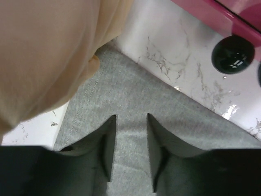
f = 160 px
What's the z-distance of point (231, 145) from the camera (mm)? 201 mm
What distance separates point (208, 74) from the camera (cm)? 17.1 cm
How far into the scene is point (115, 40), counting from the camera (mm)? 164 mm
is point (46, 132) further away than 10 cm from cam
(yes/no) yes
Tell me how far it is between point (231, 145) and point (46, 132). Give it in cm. 24.2 cm
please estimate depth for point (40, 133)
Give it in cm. 21.3 cm
